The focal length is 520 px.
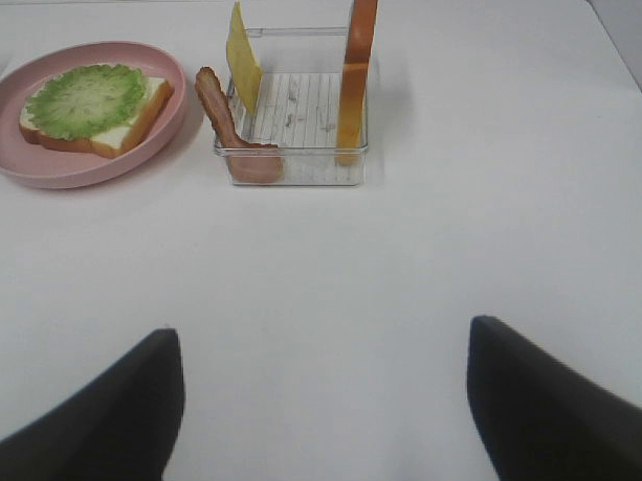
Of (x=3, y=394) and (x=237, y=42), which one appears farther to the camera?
(x=237, y=42)

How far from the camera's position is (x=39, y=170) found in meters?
0.484

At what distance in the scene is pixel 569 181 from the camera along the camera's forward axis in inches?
18.15

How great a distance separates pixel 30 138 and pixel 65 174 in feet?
0.296

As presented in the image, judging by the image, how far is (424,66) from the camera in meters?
0.572

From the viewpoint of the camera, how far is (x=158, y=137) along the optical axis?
0.475m

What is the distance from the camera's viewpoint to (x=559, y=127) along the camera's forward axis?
50.5 cm

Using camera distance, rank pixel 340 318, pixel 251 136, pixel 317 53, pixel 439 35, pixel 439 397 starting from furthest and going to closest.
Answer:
pixel 439 35, pixel 317 53, pixel 251 136, pixel 340 318, pixel 439 397

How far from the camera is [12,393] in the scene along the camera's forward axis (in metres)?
0.359

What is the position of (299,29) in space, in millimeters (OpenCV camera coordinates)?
(-23, -220, 541)

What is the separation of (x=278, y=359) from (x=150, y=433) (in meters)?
0.272

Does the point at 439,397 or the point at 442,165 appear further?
the point at 442,165

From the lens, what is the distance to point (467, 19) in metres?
0.626

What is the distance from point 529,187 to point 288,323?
24.3cm

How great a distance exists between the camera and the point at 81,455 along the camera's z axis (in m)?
0.073

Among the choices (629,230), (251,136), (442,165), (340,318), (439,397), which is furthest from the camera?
(251,136)

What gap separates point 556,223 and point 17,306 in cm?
42.9

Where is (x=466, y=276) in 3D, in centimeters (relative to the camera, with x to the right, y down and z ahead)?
(11.2, 2.8, 40.4)

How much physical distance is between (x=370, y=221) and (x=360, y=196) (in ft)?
0.097

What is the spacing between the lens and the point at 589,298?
39.0 cm

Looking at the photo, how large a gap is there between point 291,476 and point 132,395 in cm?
25.9

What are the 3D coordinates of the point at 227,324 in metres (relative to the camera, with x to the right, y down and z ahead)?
(-0.068, 0.062, 0.386)

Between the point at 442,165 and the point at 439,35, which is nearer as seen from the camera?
the point at 442,165
